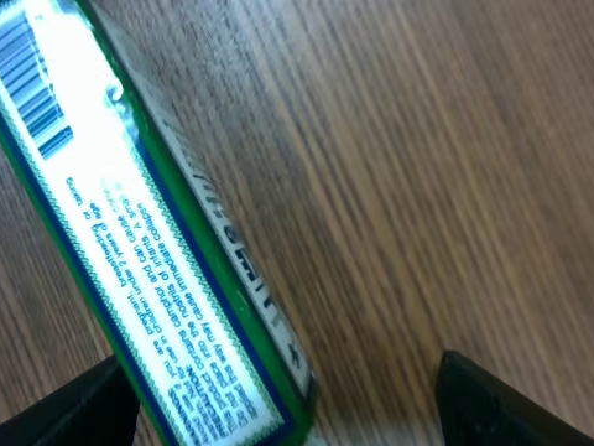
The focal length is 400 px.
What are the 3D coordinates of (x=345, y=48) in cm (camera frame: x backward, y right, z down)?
(-10.2, 1.2, -4.4)

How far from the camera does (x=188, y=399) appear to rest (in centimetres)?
6.5

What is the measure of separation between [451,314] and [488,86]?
0.059m

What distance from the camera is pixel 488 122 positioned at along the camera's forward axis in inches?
4.06

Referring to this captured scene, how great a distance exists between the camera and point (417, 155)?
0.103 meters

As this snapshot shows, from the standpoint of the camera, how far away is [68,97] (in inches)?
2.56

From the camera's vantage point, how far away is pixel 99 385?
0.241ft

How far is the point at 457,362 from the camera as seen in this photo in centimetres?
8.6

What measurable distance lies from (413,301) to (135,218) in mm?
70

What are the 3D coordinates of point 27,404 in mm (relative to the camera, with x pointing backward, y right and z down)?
(-99, -68, 46)

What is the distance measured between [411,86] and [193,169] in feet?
0.200

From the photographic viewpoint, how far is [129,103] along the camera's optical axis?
66 mm

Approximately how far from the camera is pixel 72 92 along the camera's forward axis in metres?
0.065

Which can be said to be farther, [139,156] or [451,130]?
[451,130]

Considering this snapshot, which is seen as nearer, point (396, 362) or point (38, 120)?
point (38, 120)

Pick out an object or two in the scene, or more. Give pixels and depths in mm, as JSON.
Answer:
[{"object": "green box", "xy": [120, 212], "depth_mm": 65}]
